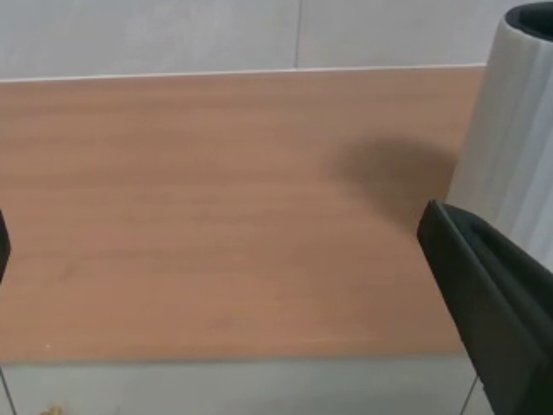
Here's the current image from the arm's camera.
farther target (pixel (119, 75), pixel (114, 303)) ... pixel (119, 75)
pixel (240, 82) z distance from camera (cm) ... 88
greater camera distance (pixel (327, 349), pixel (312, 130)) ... pixel (312, 130)
